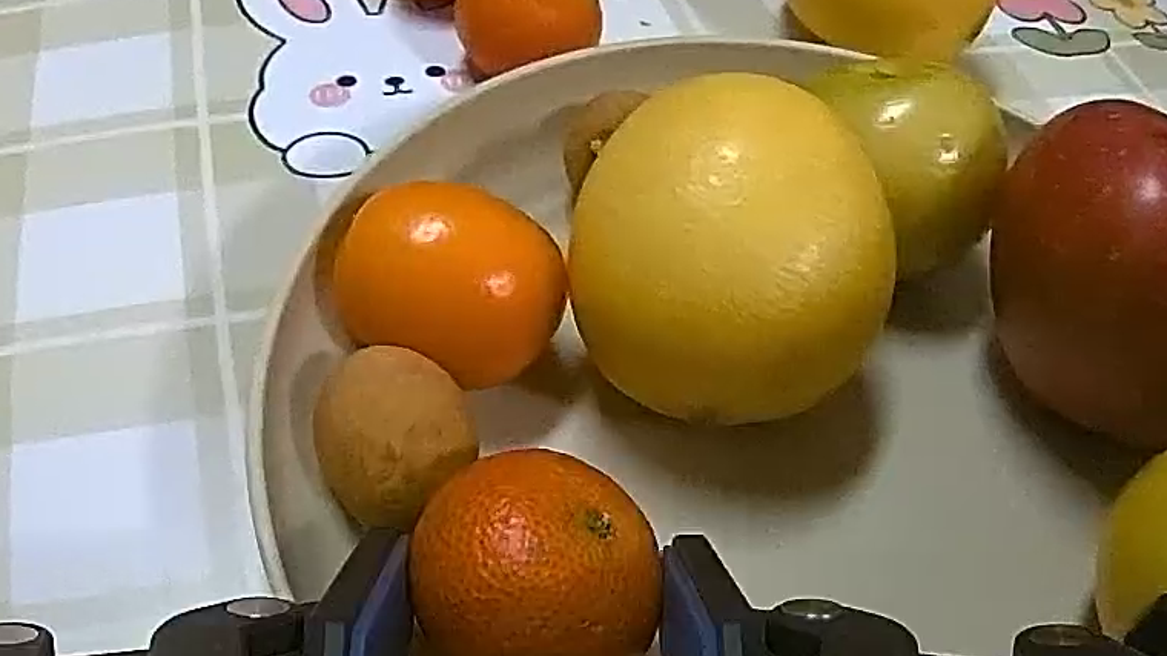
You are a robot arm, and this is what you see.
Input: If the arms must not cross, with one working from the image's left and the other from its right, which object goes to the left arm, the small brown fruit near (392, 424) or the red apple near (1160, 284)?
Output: the small brown fruit
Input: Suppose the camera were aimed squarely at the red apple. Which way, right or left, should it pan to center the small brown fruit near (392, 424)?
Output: left
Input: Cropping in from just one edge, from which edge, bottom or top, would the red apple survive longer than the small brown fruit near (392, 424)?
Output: bottom
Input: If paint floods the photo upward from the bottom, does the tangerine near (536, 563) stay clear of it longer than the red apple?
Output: no
